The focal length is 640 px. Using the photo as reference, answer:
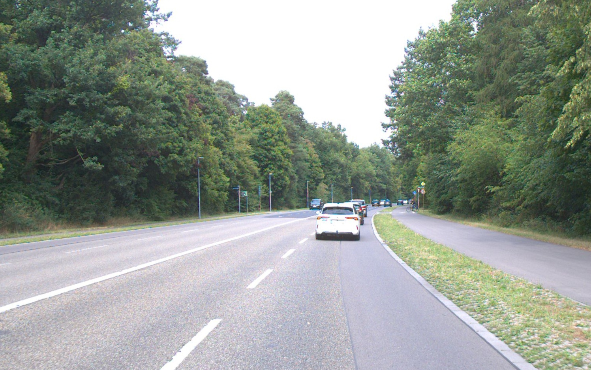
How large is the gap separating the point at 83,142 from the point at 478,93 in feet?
90.0

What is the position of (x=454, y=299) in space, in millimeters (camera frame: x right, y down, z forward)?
(2544, 1743, 10071)

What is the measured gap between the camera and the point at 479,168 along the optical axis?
4116 centimetres

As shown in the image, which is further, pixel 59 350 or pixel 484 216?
pixel 484 216

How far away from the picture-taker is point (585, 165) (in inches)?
833

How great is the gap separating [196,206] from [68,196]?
76.8 ft

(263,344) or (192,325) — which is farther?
(192,325)

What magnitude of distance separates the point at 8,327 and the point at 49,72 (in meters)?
30.5

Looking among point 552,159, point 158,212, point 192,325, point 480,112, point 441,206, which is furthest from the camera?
point 441,206

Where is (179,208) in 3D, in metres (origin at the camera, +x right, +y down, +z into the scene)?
(-11.13, 2.16, 61.82)

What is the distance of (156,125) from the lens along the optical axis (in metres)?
41.4

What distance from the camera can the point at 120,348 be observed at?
6482mm

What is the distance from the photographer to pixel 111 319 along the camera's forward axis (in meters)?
8.09

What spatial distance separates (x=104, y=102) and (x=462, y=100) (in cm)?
2988

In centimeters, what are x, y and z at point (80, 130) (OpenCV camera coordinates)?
(-1163, -279, 3536)

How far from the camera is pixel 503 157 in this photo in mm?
38967

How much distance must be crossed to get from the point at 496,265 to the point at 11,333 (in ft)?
36.1

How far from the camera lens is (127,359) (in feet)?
19.9

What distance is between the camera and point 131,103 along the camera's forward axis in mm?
37700

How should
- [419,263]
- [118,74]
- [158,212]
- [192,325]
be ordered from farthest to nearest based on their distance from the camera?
[158,212] → [118,74] → [419,263] → [192,325]

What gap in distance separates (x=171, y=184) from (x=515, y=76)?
34.1 m

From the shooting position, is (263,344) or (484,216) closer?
(263,344)

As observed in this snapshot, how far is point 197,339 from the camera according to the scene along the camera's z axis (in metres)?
6.95
